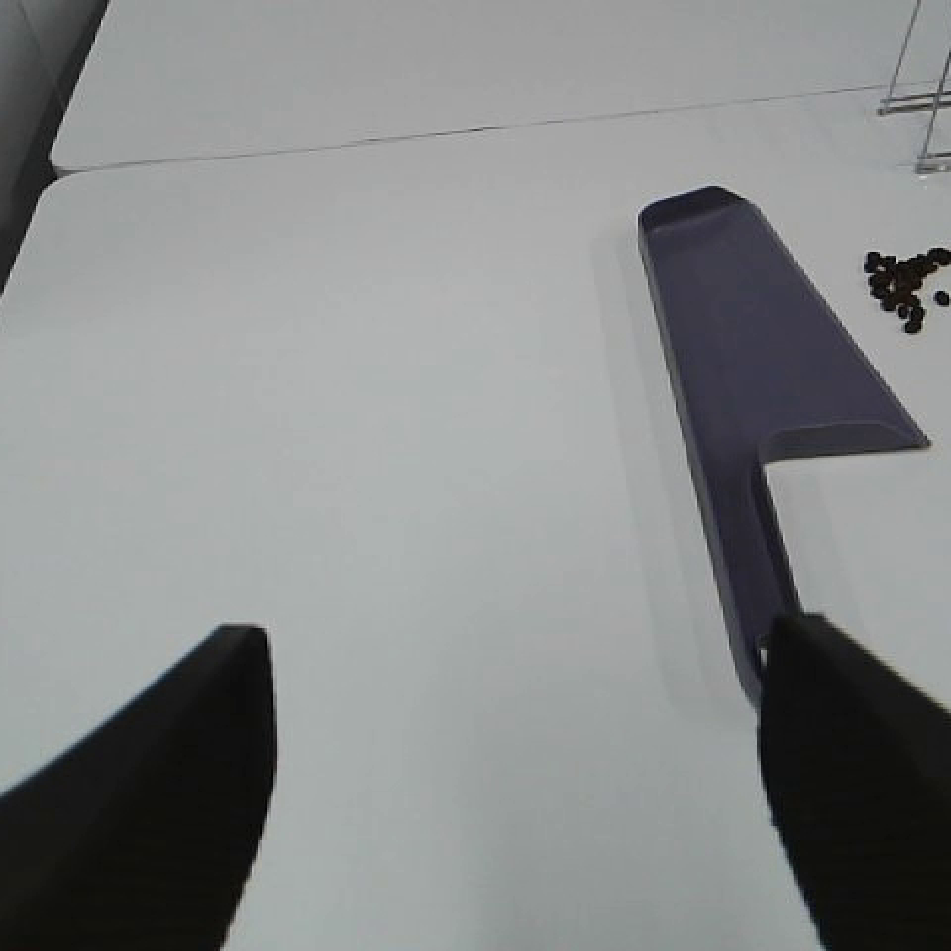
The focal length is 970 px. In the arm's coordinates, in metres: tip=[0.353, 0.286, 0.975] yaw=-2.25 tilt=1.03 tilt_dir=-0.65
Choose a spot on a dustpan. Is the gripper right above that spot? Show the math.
Dustpan: pixel (755, 389)
Where the gripper would land: below the image
Gap right in the image ≈ 0.122 m
Gap up in the image ≈ 0.282 m
Image right, in the arm's axes = (cos(yaw), sin(yaw)) = (cos(-2.25), sin(-2.25)) = (-0.628, -0.778)
Image up, in the arm's axes = (-sin(yaw), cos(yaw)) = (0.778, -0.628)
Move = gap right * image right + gap up * image up = 0.122 * (-0.628, -0.778) + 0.282 * (0.778, -0.628) = (0.143, -0.272) m
New position = tip + move = (0.353, 0.286) + (0.143, -0.272) = (0.496, 0.014) m
Length of the move = sqrt(0.143^2 + (-0.272)^2) = 0.307 m
Lined up (within 0.02 m)? 0.307 >= 0.02, so no
